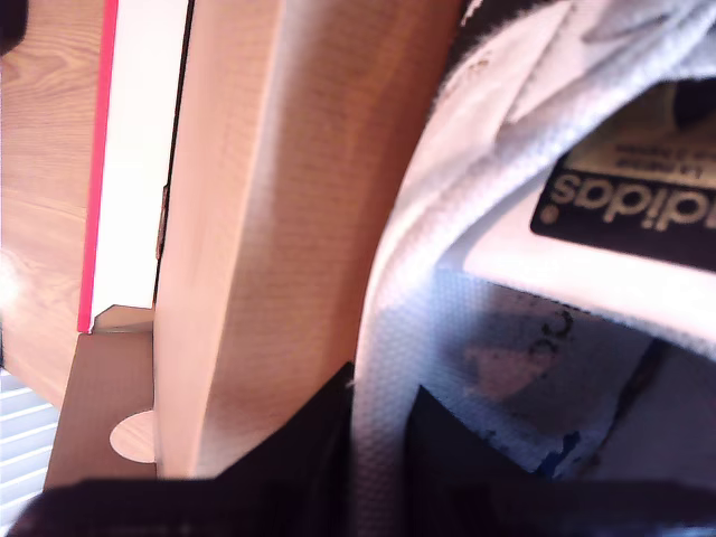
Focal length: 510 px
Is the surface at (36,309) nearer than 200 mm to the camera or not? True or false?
False.
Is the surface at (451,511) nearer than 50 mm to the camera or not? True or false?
False.
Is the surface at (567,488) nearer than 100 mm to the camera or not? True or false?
True.
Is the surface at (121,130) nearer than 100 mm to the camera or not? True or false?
False.
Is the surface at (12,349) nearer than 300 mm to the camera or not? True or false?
False.
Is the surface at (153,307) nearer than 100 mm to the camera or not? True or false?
False.
